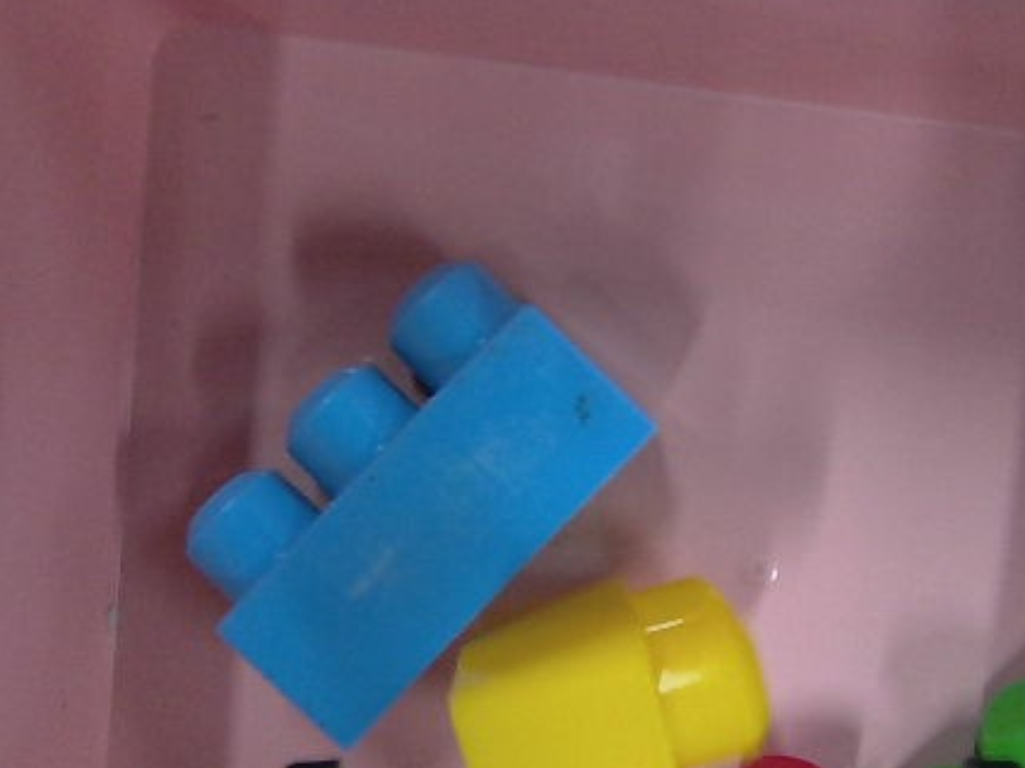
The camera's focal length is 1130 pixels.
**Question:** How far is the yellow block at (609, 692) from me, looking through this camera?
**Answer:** 23.4 centimeters

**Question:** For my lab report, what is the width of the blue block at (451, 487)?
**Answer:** 5.8 centimeters

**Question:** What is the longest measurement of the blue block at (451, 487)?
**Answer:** 9.3 centimeters

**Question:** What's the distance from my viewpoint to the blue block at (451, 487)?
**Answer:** 23.2 centimeters

